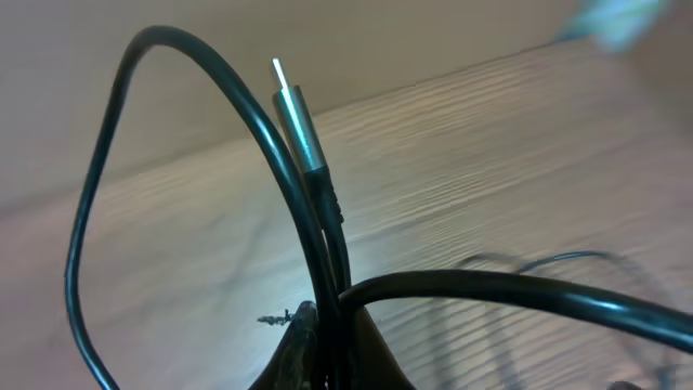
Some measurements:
> pixel 448,302 further from lens than pixel 475,125
No.
> Estimate the distance from the camera to pixel 133,232. Use centimeters. Answer in a sentence.
Pixel 133,232 appears at a camera distance of 39.1 cm.
> camera to pixel 515,268 distance pls
Use centimeters. Answer in a sentence.
Measured from the camera, pixel 515,268 is 37.3 cm away.
> Seen from the camera, which is farther off, pixel 380,118 or pixel 136,248? Answer in a sentence.
Ranking pixel 380,118 and pixel 136,248 by depth, the farther comes out as pixel 380,118.
> How far back from the lens is pixel 311,102 in centimeters? Answer in a sentence.
Measured from the camera, pixel 311,102 is 42.4 cm away.
> Please determine how far apart pixel 311,102 and pixel 515,268 are. Use centimeters. Tell me briefly.
Straight-line distance, pixel 311,102 to pixel 515,268: 29.7 cm.
